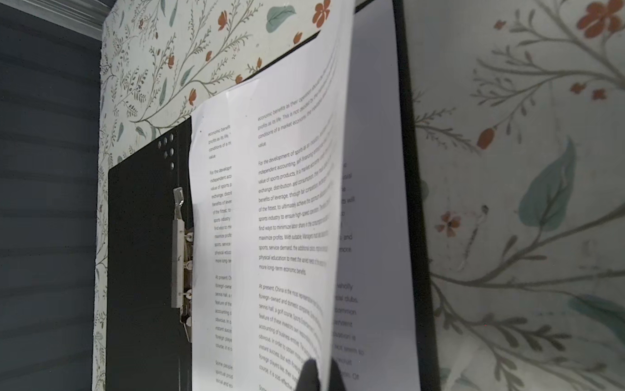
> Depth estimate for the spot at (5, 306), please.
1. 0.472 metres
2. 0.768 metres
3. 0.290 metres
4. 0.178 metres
1
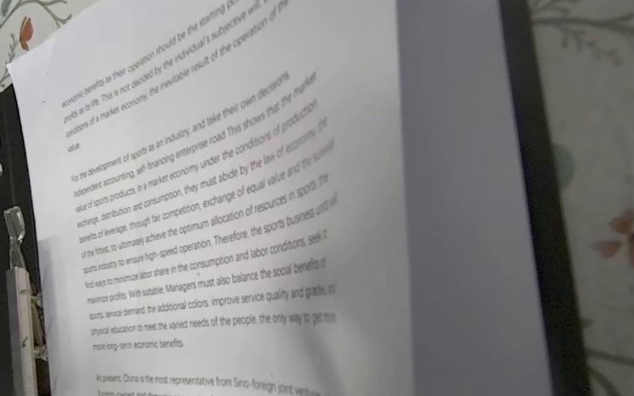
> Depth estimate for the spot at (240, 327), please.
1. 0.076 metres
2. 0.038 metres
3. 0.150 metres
3
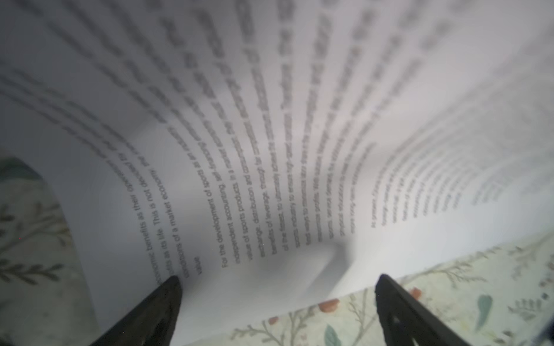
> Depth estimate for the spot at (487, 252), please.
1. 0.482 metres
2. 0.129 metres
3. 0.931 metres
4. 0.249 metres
2
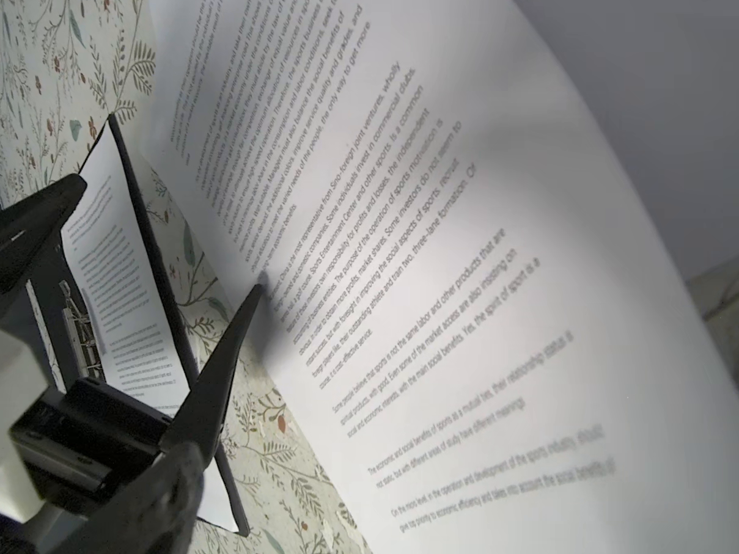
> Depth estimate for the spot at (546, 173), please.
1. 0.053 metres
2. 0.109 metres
2
